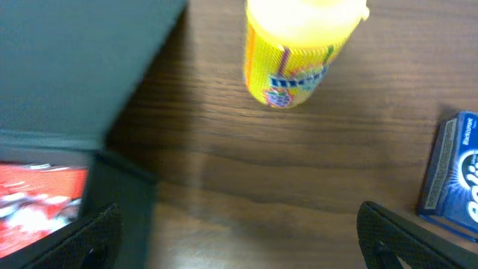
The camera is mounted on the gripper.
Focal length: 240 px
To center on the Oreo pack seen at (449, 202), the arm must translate right.
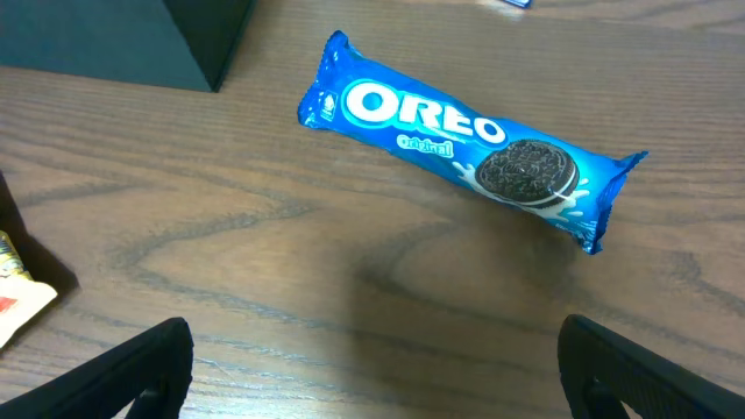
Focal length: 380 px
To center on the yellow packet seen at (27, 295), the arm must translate left.
